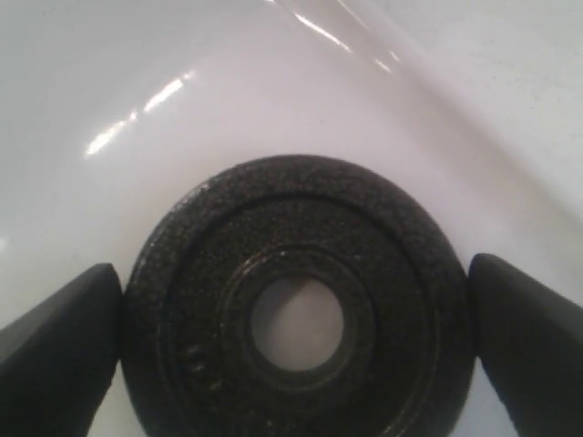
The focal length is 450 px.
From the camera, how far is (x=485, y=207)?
13.6 cm

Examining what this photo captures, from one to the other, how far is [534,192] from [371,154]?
5.0 centimetres

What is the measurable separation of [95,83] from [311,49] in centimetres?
7.2

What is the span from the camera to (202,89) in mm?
147

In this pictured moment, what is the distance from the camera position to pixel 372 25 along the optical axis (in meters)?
0.148

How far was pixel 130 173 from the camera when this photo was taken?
0.142 meters

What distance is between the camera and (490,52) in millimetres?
147

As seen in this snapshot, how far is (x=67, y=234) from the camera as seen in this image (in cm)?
13.9

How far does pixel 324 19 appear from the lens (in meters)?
0.149

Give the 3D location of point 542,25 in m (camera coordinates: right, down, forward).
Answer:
(0.083, -0.057, 0.150)

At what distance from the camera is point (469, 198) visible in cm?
13.7

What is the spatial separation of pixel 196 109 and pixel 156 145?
1.7 cm

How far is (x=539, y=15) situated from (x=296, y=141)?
0.092 meters

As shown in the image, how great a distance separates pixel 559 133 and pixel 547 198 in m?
0.022

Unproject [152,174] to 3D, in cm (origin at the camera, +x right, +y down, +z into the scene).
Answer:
(-4.4, -0.7, 14.2)

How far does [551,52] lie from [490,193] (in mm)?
53

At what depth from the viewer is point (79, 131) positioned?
0.145 meters

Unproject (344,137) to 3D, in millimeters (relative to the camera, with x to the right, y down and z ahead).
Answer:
(17, -19, 141)
